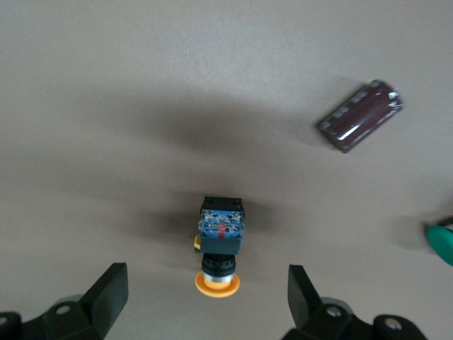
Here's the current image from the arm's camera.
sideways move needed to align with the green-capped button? right 19.4cm
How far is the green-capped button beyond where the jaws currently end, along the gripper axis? 6.8cm
